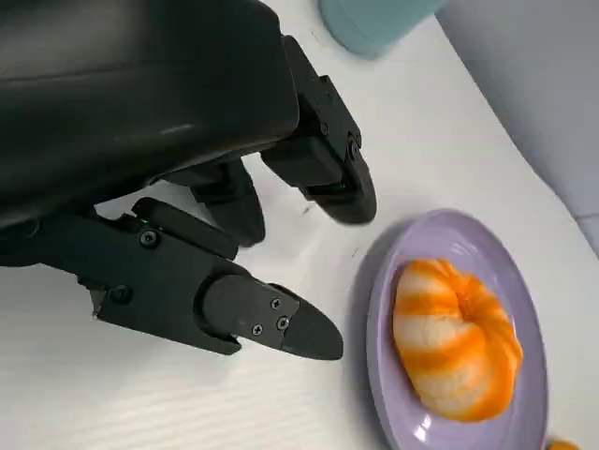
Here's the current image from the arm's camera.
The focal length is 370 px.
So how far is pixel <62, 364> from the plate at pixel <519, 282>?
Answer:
336 mm
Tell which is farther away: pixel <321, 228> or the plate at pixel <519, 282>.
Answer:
The plate at pixel <519, 282>
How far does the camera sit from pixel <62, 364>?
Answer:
144 mm
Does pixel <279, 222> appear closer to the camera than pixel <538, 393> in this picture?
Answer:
Yes
